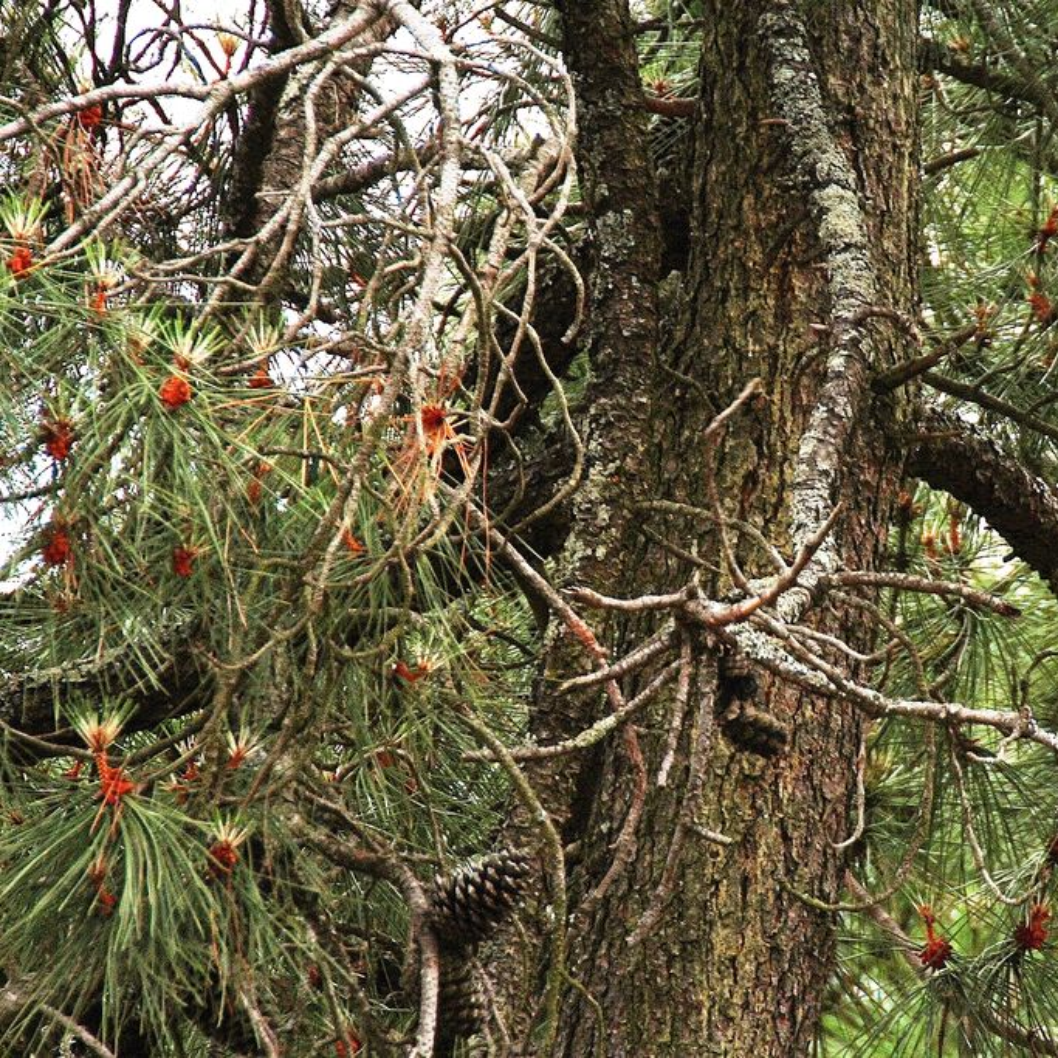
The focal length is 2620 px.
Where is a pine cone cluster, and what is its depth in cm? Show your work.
Position in the image: (468, 928)
Edges: (439, 1054), (491, 854)
Size in the image = √((491 − 439)² + (1054 − 854)²) = 207 px
Physical size ≈ 16.7 cm
Distance = focal length × physical size / size in the image = 2620 × 16.7 / 207 = 211.4 cm
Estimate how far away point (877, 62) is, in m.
2.324
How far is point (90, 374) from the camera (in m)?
1.777
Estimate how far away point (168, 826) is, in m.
1.877
